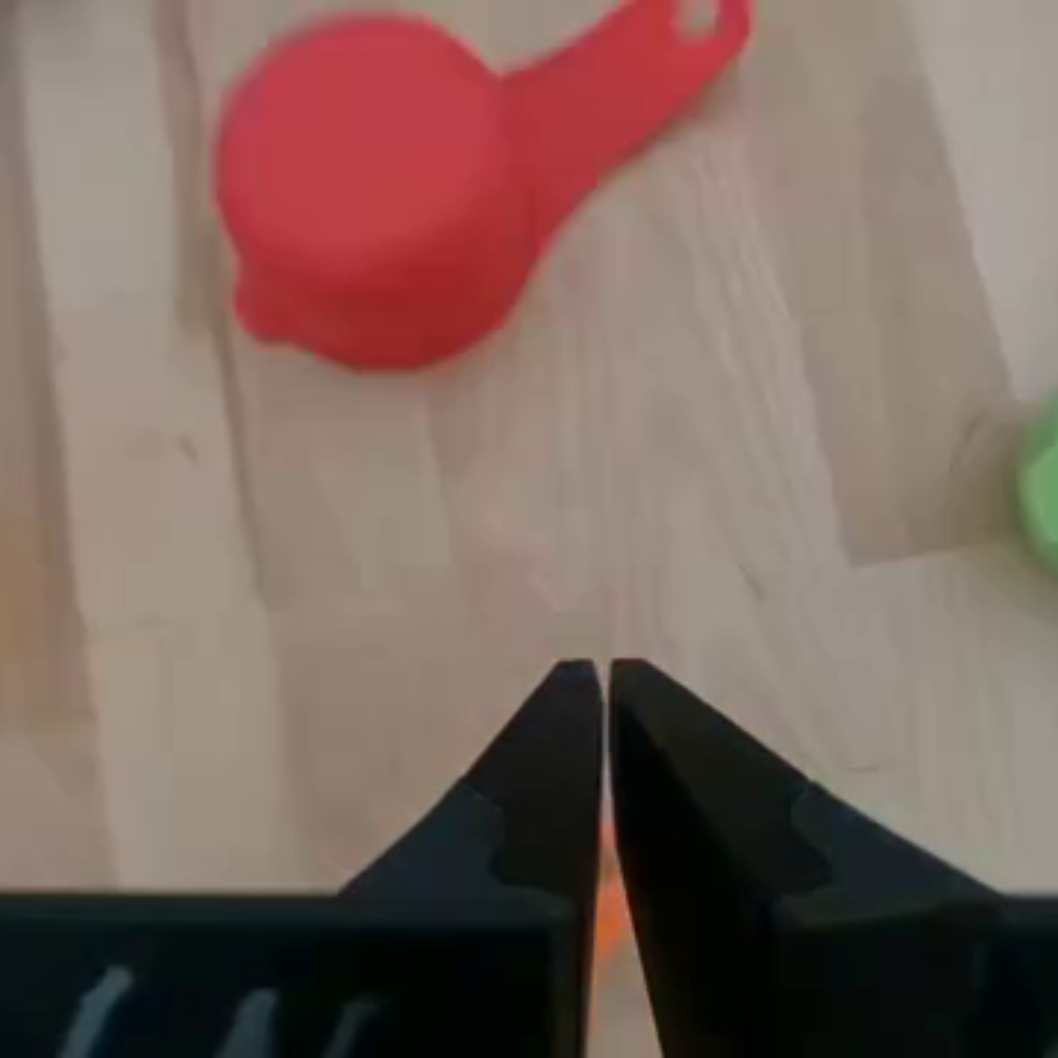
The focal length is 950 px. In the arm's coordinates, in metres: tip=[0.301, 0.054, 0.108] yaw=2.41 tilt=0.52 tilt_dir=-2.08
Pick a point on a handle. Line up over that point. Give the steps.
Handle: pixel (603, 92)
Where the gripper would land: (614, 685)
Gap right in the image ≈ 0.000 m
Gap up in the image ≈ 0.141 m
Image right, in the arm's axes = (cos(yaw), sin(yaw)) = (cos(2.41), sin(2.41)) = (-0.744, 0.668)
Image up, in the arm's axes = (-sin(yaw), cos(yaw)) = (-0.668, -0.744)
Move = gap right × image right + gap up × image up = 0.000 × (-0.744, 0.668) + 0.141 × (-0.668, -0.744) = (-0.094, -0.105) m
New position = tip + move = (0.301, 0.054) + (-0.094, -0.105) = (0.207, -0.051) m
Distance to move = √((-0.094)² + (-0.105)²) = 0.141 m
Already lined up (within 0.02 m)? 0.141 ≥ 0.02, so no
